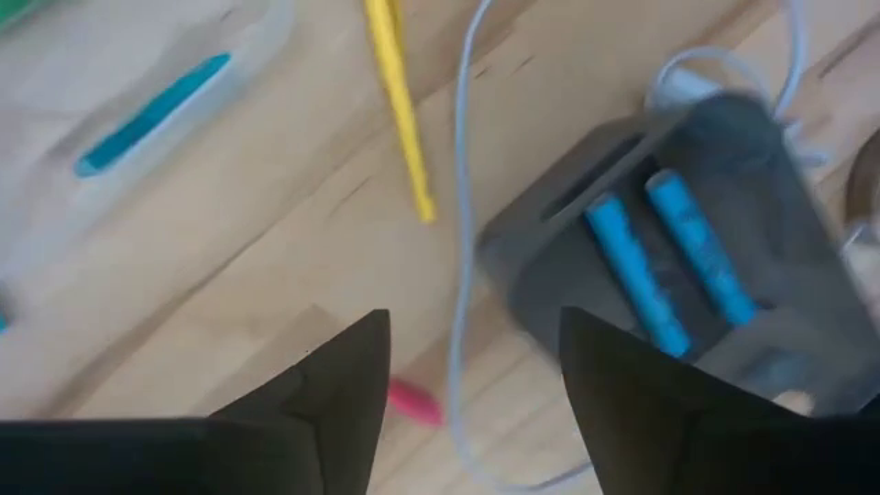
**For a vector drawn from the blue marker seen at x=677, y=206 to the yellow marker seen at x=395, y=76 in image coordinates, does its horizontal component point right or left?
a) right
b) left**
b

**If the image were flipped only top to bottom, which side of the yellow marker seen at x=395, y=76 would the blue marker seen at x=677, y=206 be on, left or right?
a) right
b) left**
a

